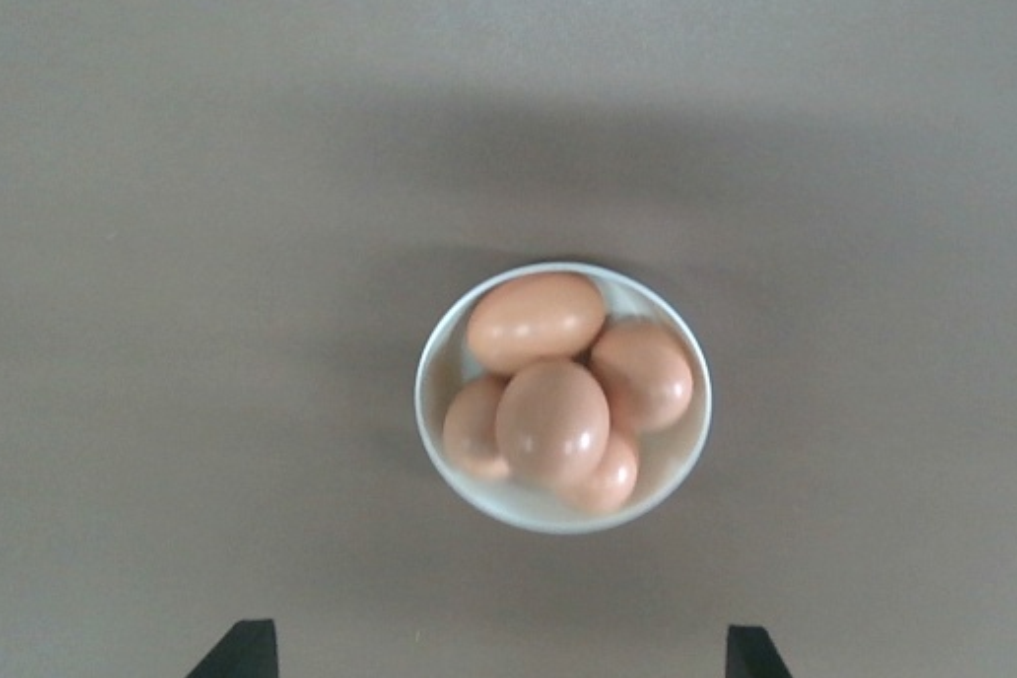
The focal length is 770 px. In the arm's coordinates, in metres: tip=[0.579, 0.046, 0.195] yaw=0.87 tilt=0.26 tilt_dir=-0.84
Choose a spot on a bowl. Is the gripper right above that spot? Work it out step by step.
Bowl: pixel (667, 452)
Going straight down, the gripper lands at: (541, 393)
Error right in the picture: about 0.051 m
Error up in the picture: about -0.037 m
Picture right, in the arm's axes = (cos(yaw), sin(yaw)) = (cos(0.87), sin(0.87)) = (0.645, 0.764)
Picture up, in the arm's axes = (-sin(yaw), cos(yaw)) = (-0.764, 0.645)
Move = error right * picture right + error up * picture up = 0.051 * (0.645, 0.764) + (-0.037) * (-0.764, 0.645) = (0.061, 0.015) m
Goal = tip + move = (0.579, 0.046) + (0.061, 0.015) = (0.640, 0.061) m
Length of the move = sqrt(0.061^2 + 0.015^2) = 0.063 m
Lined up (within 0.02 m)? 0.063 >= 0.02, so no
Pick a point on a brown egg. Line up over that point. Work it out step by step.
Brown egg: pixel (541, 314)
Going straight down, the gripper lands at: (541, 393)
Error right in the picture: about -0.001 m
Error up in the picture: about 0.025 m
Picture right, in the arm's axes = (cos(yaw), sin(yaw)) = (cos(0.87), sin(0.87)) = (0.645, 0.764)
Picture up, in the arm's axes = (-sin(yaw), cos(yaw)) = (-0.764, 0.645)
Move = error right * picture right + error up * picture up = -0.001 * (0.645, 0.764) + 0.025 * (-0.764, 0.645) = (-0.020, 0.015) m
Goal = tip + move = (0.579, 0.046) + (-0.020, 0.015) = (0.559, 0.061) m
Length of the move = sqrt((-0.020)^2 + 0.015^2) = 0.025 m
Lined up before the move (within 0.02 m)? 0.025 >= 0.02, so no
